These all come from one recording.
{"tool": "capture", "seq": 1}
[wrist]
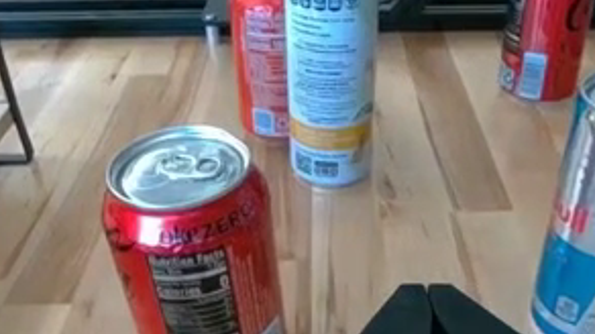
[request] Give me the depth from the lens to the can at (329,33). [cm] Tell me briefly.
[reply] From the lens, the can at (329,33) is about 39.4cm away.
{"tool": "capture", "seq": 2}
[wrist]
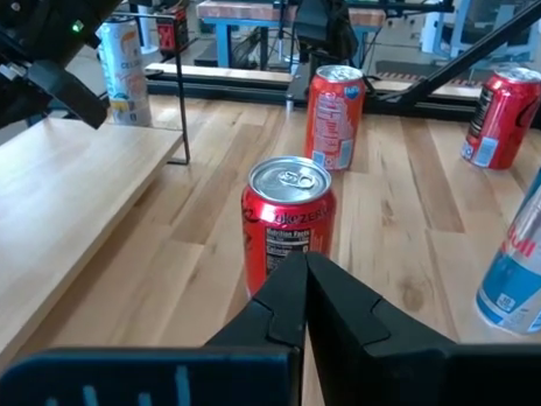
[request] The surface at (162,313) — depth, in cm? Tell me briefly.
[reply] The camera is separated from the surface at (162,313) by 31.2cm.
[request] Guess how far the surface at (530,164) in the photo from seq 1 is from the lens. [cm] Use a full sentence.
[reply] The camera's distance to the surface at (530,164) in the photo from seq 1 comes out to 46.8cm.
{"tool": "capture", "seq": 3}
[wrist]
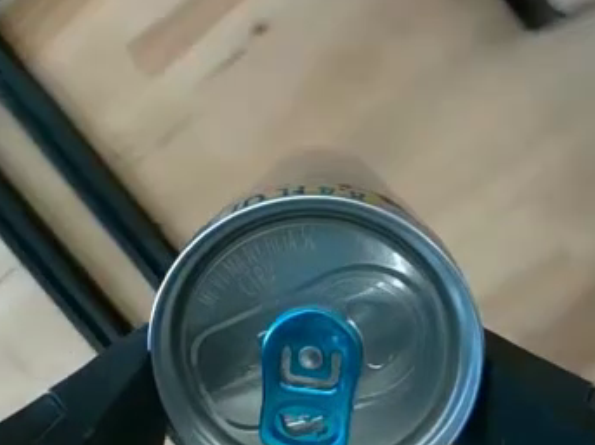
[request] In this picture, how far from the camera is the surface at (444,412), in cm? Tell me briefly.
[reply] The depth of the surface at (444,412) is 8.1cm.
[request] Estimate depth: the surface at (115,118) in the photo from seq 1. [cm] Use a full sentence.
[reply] The depth of the surface at (115,118) in the photo from seq 1 is 55.4cm.
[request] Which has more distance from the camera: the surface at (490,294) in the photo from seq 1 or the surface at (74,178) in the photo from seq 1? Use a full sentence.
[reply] Of the surface at (74,178) in the photo from seq 1 and the surface at (490,294) in the photo from seq 1, the one sitting further away is the surface at (74,178) in the photo from seq 1.
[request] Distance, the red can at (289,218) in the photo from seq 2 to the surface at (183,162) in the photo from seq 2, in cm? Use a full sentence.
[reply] Measured point to point, the red can at (289,218) in the photo from seq 2 and the surface at (183,162) in the photo from seq 2 are 30.9cm apart.
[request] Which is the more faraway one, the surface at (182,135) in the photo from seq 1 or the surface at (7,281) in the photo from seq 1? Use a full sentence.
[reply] In terms of distance to the camera, between the surface at (182,135) in the photo from seq 1 and the surface at (7,281) in the photo from seq 1 the larger belongs to the surface at (7,281) in the photo from seq 1.
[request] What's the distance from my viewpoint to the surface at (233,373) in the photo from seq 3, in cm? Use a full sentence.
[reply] The estimated depth of the surface at (233,373) in the photo from seq 3 from the camera is 8.4cm.
